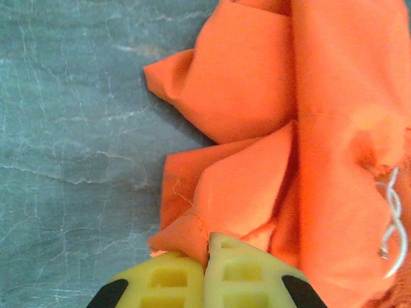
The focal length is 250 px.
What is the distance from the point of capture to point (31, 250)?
0.520 ft

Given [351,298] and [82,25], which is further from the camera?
[82,25]

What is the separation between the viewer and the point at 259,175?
0.150 m

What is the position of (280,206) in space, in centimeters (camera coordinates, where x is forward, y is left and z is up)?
(16.5, -5.1, -3.4)

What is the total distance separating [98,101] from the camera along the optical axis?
177 millimetres

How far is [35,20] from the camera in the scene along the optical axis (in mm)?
163

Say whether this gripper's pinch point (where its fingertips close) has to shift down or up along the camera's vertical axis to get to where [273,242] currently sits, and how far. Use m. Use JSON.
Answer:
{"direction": "down", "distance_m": 0.022}

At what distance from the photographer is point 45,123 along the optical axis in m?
0.164

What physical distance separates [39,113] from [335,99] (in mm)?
190

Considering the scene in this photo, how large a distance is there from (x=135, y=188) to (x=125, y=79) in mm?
81

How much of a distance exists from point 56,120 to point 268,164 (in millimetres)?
141

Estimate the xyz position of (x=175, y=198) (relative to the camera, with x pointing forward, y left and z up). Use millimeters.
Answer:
(184, 19, -32)

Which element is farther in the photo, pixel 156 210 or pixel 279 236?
pixel 156 210

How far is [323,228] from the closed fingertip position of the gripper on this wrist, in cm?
9.3

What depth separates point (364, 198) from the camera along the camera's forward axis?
0.498 feet

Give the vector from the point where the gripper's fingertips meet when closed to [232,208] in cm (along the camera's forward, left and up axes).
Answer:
(4.5, -1.5, 0.5)

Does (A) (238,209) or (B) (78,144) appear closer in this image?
(A) (238,209)

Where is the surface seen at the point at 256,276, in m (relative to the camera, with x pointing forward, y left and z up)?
(0.069, -0.015, -0.034)

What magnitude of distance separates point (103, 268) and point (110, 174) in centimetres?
6.7

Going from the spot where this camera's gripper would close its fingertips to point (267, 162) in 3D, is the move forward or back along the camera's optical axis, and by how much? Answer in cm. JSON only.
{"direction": "forward", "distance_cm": 6.1}

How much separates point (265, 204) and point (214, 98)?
3.24 inches

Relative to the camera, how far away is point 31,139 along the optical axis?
160mm

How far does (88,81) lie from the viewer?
6.89 inches

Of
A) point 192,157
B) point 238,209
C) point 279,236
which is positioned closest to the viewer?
point 238,209

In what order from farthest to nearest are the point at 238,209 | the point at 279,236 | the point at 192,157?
1. the point at 192,157
2. the point at 279,236
3. the point at 238,209

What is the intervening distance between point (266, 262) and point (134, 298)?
36 mm

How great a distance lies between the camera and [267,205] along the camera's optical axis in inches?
5.95
